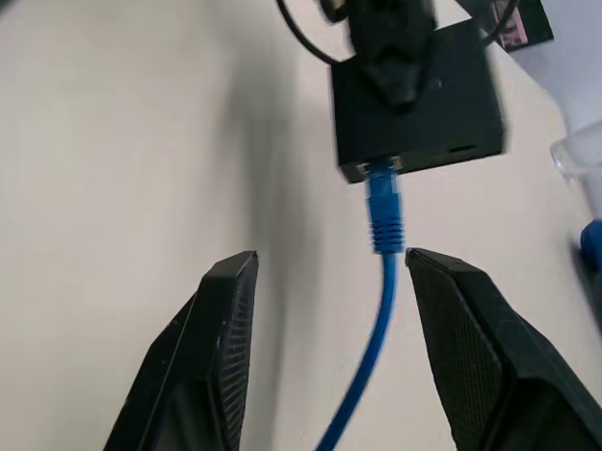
Operator: At what distance from the camera does point (276, 113) appear (centimeters)?
Robot: 27.0 cm
Operator: Range to point (220, 170) (centimeters)?
Robot: 22.3 cm
Operator: Seen from the camera, which is farther off, point (458, 426) or point (286, 104)?
Robot: Point (286, 104)
Operator: Report the depth value at point (427, 152). (in centimeters)
Robot: 14.9 cm
